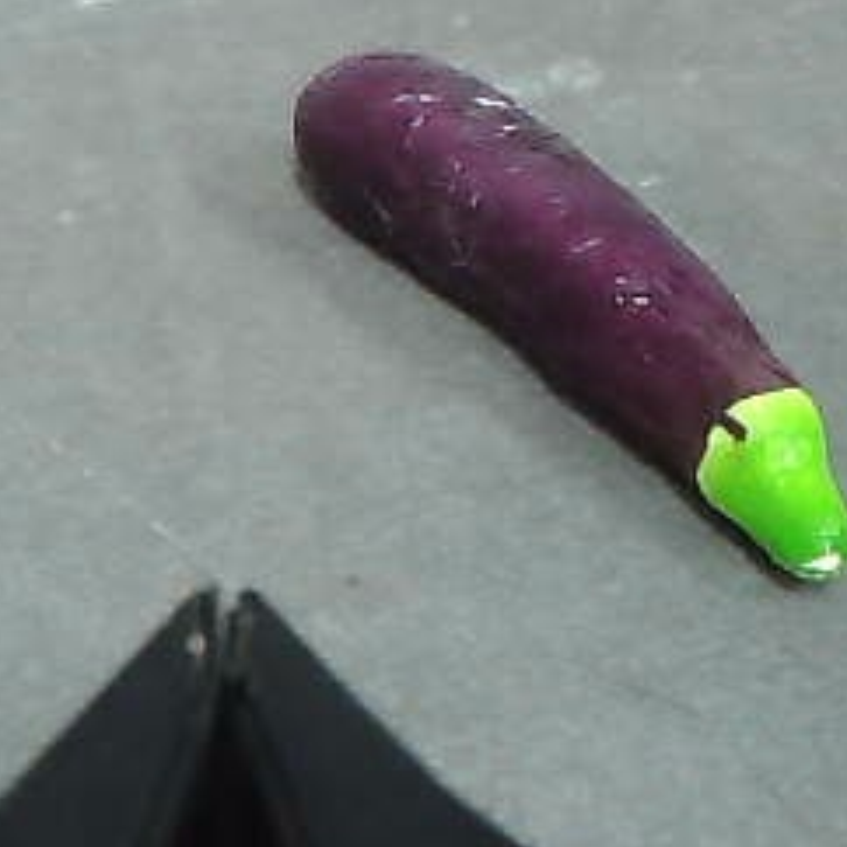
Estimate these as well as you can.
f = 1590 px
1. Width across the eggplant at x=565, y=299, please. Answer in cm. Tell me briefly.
The eggplant at x=565, y=299 has a width of 3.9 centimeters.
